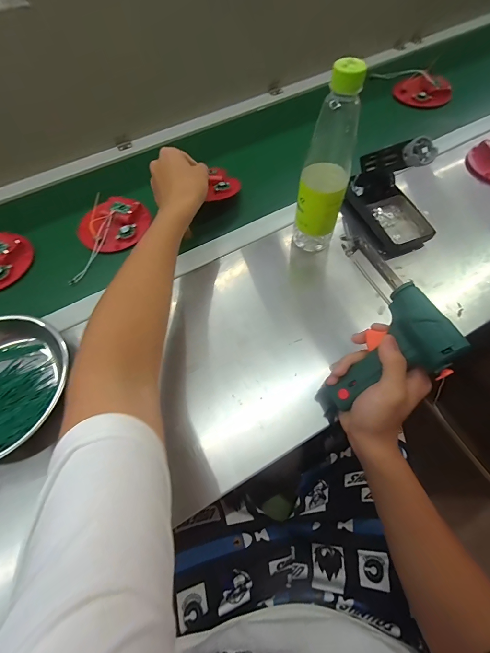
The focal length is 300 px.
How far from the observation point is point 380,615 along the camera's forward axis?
363 millimetres

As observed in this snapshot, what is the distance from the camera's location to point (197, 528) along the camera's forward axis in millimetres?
428

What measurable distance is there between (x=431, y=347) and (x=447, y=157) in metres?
0.550

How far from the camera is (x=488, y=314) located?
42.0 cm

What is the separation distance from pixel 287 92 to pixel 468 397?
983 mm

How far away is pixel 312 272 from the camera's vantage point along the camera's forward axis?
0.563m

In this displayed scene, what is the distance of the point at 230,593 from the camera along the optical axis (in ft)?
1.267

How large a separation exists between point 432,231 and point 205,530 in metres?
0.565

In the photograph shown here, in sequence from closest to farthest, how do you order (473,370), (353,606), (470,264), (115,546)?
(115,546) → (353,606) → (470,264) → (473,370)

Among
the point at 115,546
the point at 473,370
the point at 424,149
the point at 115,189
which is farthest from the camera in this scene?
the point at 473,370

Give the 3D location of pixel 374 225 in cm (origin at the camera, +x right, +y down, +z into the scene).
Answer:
(20.9, -16.4, 48.3)

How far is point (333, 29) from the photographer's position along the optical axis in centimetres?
85.2

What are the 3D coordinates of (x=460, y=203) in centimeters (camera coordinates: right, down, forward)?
(44.6, -25.5, 61.7)

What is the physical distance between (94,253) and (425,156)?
1.712ft

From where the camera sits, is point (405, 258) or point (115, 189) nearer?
point (405, 258)

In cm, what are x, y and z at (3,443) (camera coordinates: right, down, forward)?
(-28.8, 14.0, 35.6)

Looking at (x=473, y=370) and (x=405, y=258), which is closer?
(x=405, y=258)

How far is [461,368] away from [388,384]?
766 millimetres

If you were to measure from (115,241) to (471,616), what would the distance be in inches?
25.51

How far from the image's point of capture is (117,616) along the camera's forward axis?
0.130m

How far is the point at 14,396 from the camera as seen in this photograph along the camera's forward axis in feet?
1.253

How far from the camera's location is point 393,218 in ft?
1.644

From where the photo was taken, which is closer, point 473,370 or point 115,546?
point 115,546
